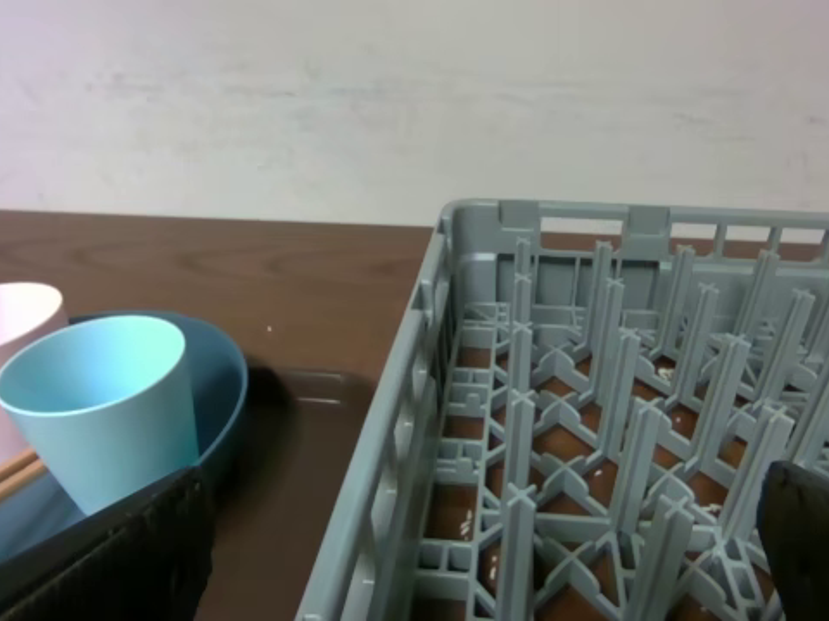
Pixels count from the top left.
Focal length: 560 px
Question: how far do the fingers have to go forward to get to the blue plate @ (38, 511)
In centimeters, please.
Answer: 14.1 cm

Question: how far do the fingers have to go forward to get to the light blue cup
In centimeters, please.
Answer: 16.7 cm

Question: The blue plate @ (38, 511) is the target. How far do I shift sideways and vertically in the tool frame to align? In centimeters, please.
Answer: 22.2 cm to the left; 14.1 cm down

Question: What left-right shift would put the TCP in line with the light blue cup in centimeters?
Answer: 19.5 cm to the left

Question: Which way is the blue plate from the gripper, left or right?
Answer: left

